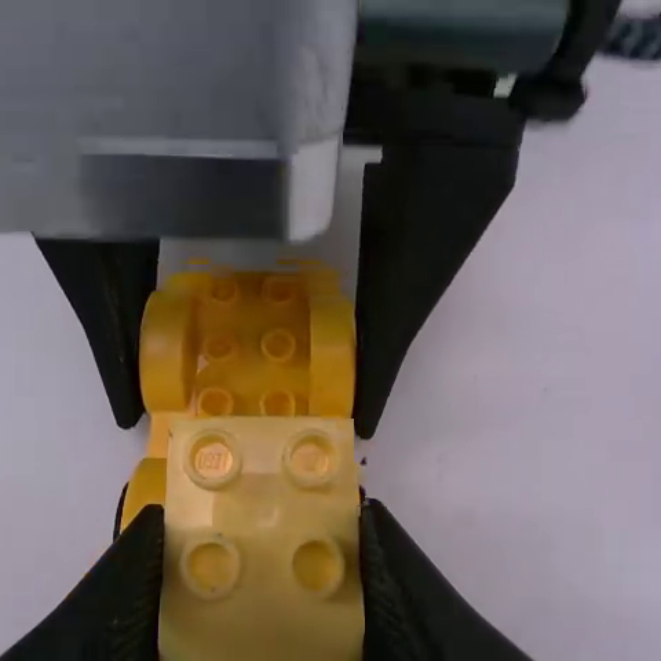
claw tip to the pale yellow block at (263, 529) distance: 0.5 cm
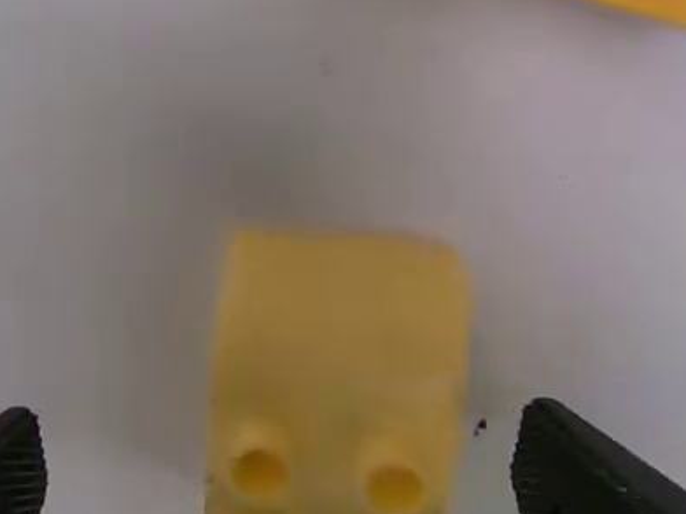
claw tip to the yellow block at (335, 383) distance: 1.7 cm
